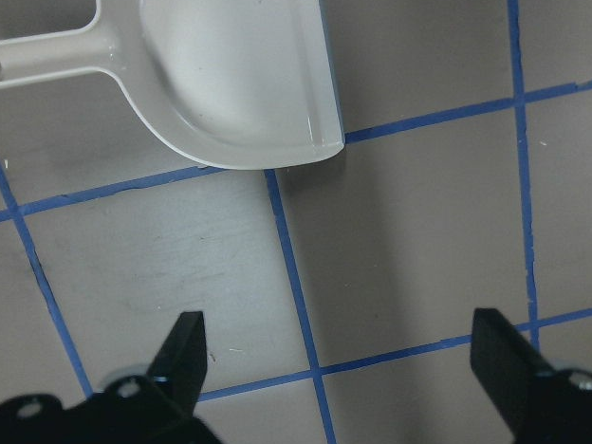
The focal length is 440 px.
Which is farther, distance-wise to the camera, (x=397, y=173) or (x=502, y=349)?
(x=397, y=173)

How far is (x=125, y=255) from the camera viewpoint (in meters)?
0.414

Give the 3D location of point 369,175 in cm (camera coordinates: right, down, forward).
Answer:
(6.9, -4.3, 40.9)

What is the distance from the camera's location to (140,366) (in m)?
0.436

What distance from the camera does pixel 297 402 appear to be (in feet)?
1.469

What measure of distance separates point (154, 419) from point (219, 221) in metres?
0.329

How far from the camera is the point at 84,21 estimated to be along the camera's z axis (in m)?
0.377

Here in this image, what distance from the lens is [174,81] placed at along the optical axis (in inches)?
14.80

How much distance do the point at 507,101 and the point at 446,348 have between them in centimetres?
24.7

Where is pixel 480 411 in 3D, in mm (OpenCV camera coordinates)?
(194, 199, 458)

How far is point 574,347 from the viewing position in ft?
1.477

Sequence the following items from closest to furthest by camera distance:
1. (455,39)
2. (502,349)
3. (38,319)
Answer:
1. (502,349)
2. (455,39)
3. (38,319)

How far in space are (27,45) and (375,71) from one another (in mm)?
277

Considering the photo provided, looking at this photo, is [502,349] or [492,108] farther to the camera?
[492,108]

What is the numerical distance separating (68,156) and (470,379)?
0.447 m

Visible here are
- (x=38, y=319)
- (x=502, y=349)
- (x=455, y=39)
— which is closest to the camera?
(x=502, y=349)

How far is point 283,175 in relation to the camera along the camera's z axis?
0.405m

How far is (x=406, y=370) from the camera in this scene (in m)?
0.447

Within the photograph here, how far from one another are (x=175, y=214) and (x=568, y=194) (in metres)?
0.378

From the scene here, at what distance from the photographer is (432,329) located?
44.0cm

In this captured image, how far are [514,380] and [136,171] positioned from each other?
364 millimetres

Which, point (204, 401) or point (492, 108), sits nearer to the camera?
point (492, 108)

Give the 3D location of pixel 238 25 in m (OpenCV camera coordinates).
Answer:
(-0.048, -0.164, 0.364)
